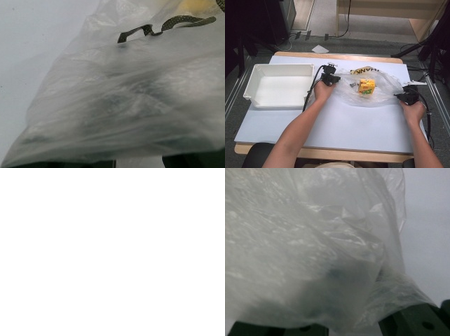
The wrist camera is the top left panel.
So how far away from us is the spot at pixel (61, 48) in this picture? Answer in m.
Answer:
0.111
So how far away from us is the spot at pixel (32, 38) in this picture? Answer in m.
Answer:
0.116
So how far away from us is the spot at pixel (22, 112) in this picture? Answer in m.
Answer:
0.100
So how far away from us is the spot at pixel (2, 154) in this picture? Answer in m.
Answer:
0.093
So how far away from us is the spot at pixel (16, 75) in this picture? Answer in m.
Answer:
0.107
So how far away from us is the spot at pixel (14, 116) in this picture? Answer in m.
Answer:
0.100
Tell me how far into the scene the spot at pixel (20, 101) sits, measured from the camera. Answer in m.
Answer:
0.103
